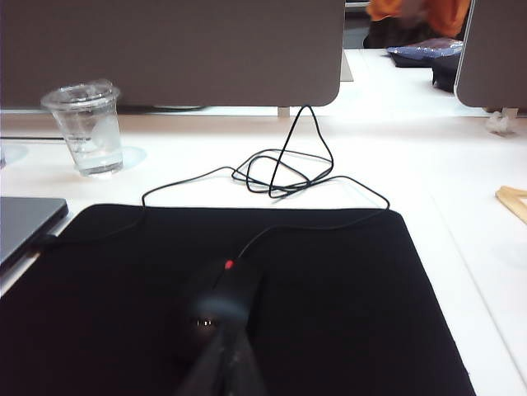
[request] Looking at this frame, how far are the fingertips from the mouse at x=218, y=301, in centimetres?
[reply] 17.9 centimetres.
